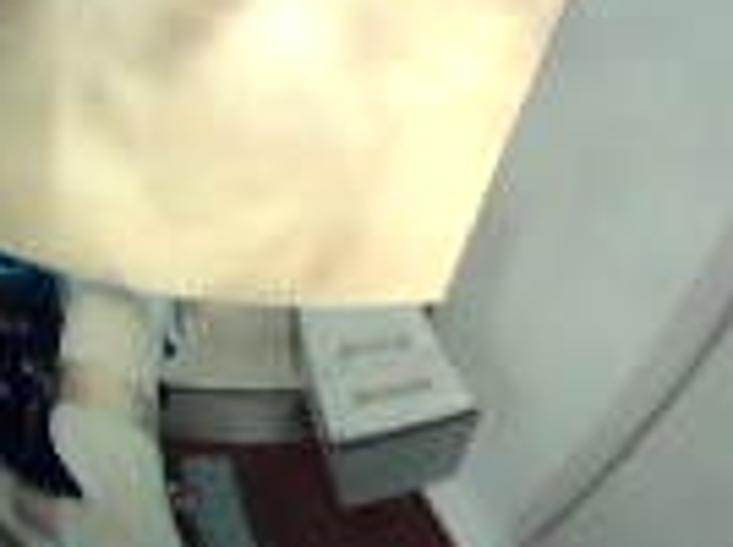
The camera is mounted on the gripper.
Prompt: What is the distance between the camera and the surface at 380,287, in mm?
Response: 454 mm

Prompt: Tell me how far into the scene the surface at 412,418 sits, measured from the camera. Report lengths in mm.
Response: 1136 mm

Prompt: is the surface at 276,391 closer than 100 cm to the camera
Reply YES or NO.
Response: NO

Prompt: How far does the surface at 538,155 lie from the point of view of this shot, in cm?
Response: 92.2 cm

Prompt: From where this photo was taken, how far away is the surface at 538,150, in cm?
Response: 91.9 cm

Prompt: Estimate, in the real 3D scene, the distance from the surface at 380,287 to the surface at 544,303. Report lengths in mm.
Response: 667 mm

